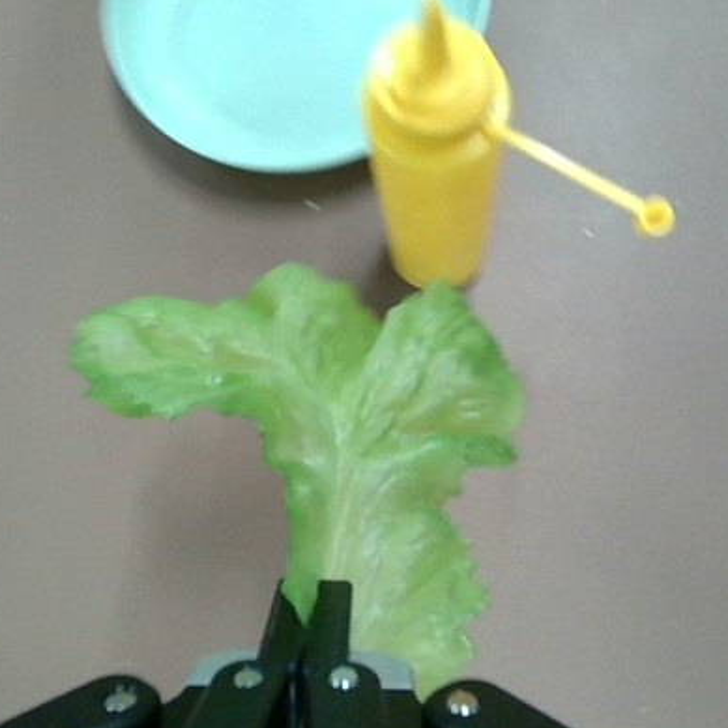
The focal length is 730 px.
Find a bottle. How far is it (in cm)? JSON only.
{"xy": [438, 88], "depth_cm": 21.1}
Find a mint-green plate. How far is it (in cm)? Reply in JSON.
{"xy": [246, 17], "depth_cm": 39.0}
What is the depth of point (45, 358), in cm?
36.9
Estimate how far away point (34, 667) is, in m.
0.340
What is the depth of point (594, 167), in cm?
36.3
